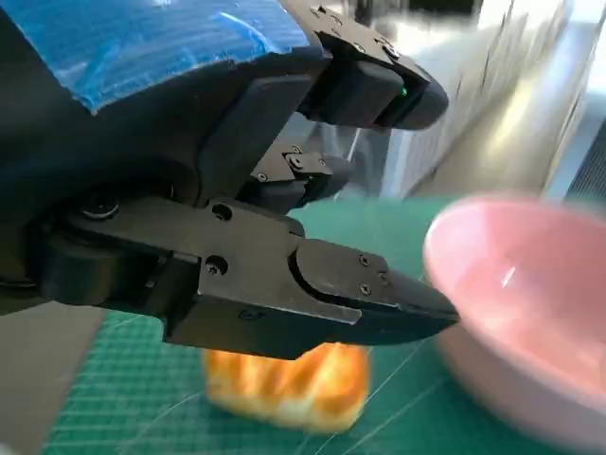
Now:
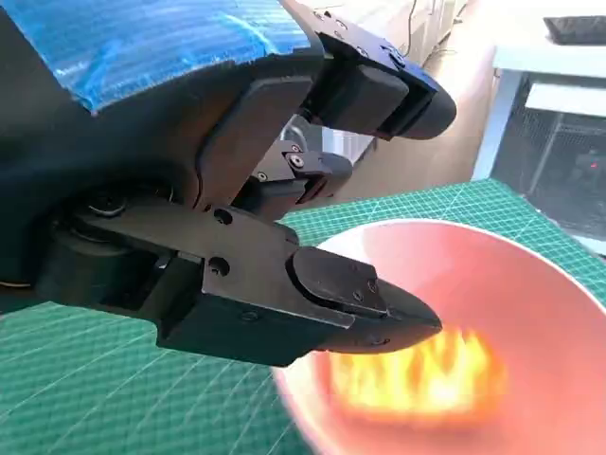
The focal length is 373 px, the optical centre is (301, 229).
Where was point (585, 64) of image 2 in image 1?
out of view
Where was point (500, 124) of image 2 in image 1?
[576, 160]
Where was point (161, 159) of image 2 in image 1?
on the gripper
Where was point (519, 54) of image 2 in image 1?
out of view
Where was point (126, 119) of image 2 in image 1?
on the gripper
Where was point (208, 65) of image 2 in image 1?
on the gripper
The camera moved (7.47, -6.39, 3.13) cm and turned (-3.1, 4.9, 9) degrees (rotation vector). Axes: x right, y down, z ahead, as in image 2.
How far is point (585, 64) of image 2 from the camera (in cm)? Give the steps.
Match in image 1: out of view, so can't triangulate
Depth by eye: about 81.6 cm
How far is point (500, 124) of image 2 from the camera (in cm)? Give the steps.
Match in image 1: (576, 160)
Lens distortion: small
Without the rotation = (576, 160) rotated by (3.1, -4.9, -9) degrees = (518, 105)
Parallax in y = 105 - 124 = -19 px
Pixels from centre = 105 - 229 = -124 px
Depth = (focal length * move down - pixels from centre * move ahead) / parallax = (373 * (-6.39) - (-124) * 3.13) / (-19) = (-2383.47 - (-388.12)) / (-19) = -1995.35 / (-19) = 105.0 cm
